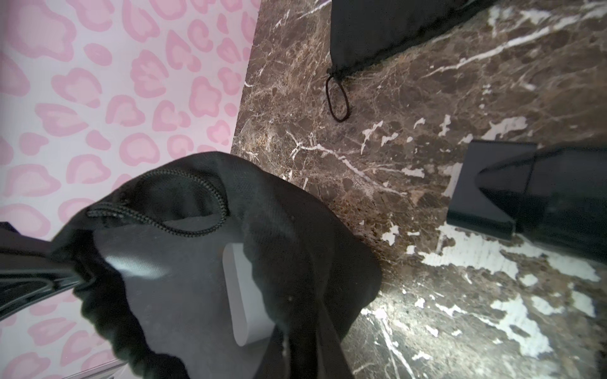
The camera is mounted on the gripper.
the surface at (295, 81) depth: 37.8 cm
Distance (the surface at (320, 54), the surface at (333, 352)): 37.4 cm
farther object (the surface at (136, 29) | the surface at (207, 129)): The surface at (207, 129)
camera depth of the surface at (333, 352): 6.5 cm
